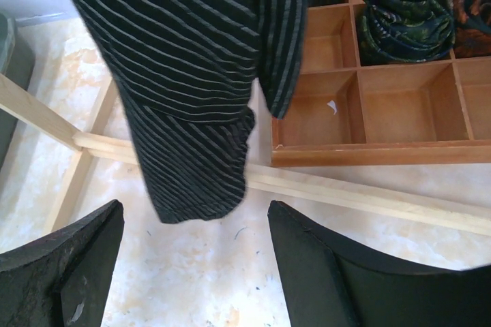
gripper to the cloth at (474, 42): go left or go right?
right
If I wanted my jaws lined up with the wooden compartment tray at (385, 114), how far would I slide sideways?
right: 202 mm
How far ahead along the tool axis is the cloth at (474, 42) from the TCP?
176 mm
